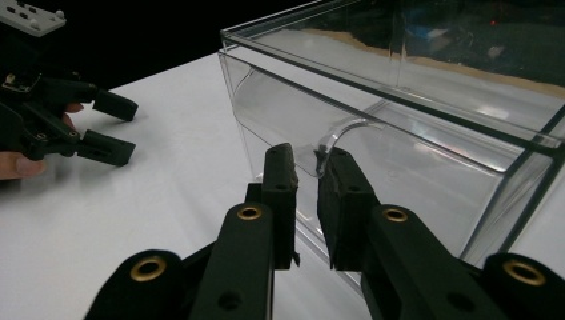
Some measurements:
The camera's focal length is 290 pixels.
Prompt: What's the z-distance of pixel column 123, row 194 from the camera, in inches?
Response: approx. 9.3 in

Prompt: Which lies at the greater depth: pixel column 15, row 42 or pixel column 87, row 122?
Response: pixel column 87, row 122

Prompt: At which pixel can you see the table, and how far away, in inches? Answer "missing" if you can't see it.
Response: column 123, row 131, 12.6 in

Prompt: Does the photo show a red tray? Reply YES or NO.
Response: NO

